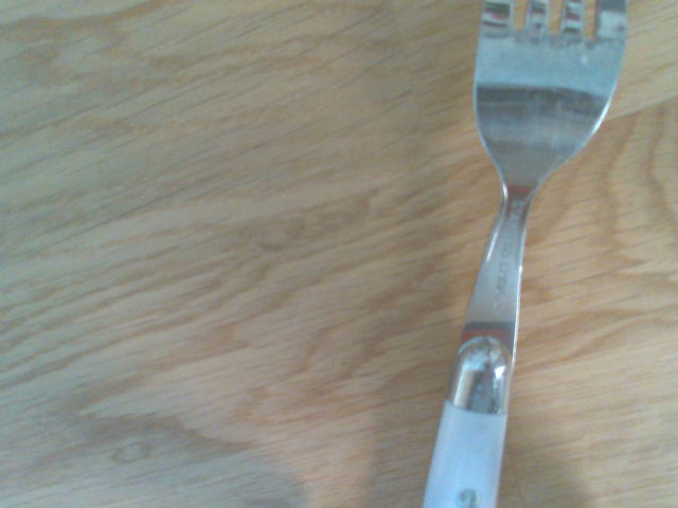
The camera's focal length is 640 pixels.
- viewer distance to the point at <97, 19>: 14.3 centimetres
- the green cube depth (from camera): Can't see any green cube
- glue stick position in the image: Glue stick not visible
